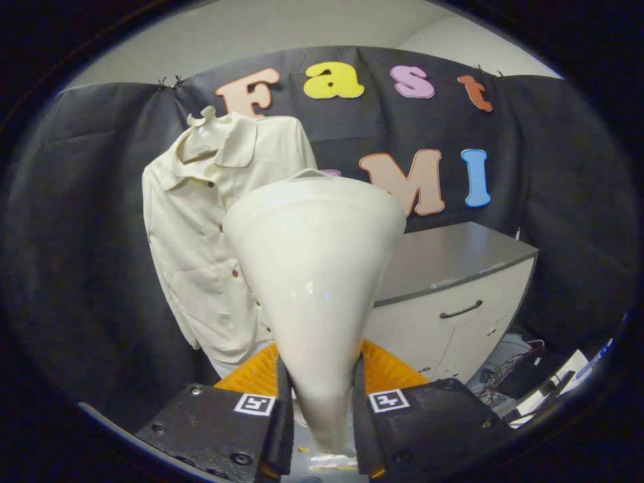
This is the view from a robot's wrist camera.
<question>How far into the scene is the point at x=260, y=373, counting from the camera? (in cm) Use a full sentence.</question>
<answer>Measured from the camera, the point at x=260, y=373 is 8.4 centimeters away.</answer>
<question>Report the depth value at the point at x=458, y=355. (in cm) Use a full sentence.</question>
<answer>Seen from the camera, the point at x=458, y=355 lies at a depth of 45.4 centimeters.</answer>
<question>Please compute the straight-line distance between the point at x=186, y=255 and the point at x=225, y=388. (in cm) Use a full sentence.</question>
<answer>distance from the point at x=186, y=255 to the point at x=225, y=388 is roughly 39.1 centimeters</answer>
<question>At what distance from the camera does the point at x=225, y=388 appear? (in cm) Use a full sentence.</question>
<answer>The distance between the lens and the point at x=225, y=388 is 6.7 centimeters.</answer>
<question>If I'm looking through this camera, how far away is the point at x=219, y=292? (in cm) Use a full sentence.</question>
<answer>Along the camera's viewing axis, the point at x=219, y=292 is 40.9 centimeters out.</answer>
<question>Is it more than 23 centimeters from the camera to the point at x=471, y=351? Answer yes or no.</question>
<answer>yes</answer>
